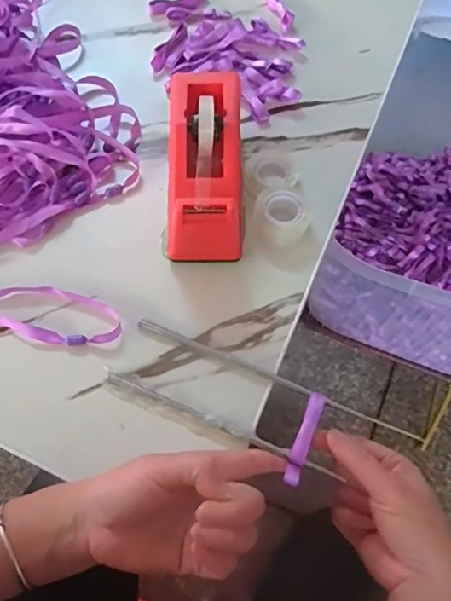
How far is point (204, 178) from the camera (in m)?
0.38
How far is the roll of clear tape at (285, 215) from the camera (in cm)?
41.5
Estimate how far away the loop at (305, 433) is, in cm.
34.4
